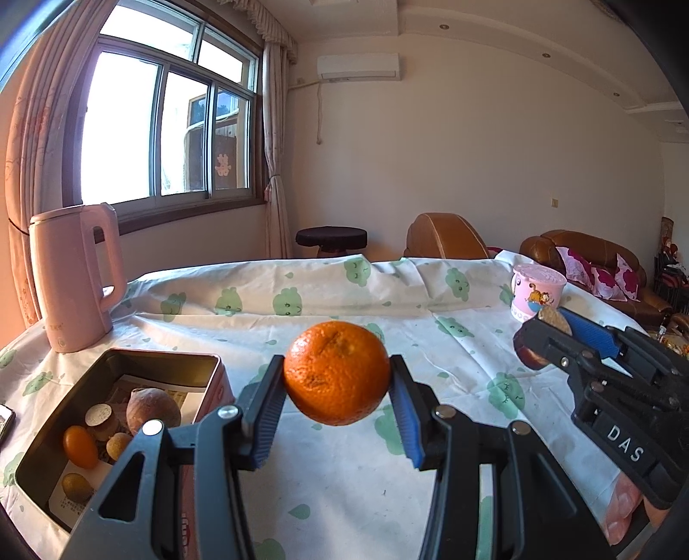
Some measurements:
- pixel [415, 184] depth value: 2.23 meters
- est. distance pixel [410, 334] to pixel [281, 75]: 2.62 meters
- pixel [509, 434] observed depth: 0.06 meters
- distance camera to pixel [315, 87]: 2.03 meters
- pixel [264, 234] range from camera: 2.28 meters
